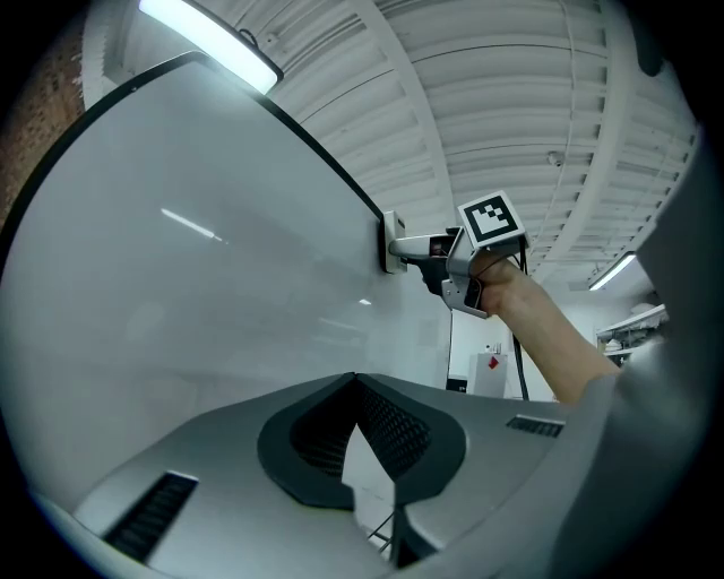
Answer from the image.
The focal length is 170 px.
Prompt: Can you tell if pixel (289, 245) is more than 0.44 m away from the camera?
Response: No

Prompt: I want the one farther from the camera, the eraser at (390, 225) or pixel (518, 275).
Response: eraser at (390, 225)

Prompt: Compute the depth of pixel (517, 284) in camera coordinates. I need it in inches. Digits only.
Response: 6.4

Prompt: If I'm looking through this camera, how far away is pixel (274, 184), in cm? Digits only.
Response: 17.6

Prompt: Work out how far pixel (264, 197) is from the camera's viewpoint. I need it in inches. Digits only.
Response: 6.6

